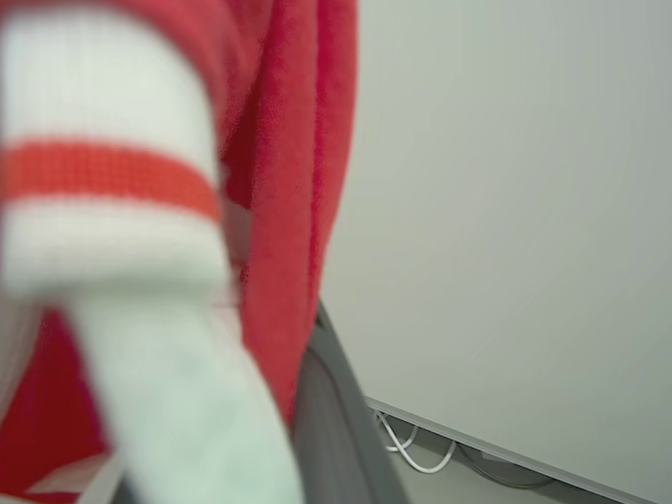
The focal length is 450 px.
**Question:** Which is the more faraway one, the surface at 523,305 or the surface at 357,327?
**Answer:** the surface at 357,327

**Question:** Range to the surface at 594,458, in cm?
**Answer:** 67.3 cm

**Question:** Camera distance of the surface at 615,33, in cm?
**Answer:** 49.1 cm

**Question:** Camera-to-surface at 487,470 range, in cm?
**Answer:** 77.3 cm

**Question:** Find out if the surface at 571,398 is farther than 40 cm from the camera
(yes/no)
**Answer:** yes

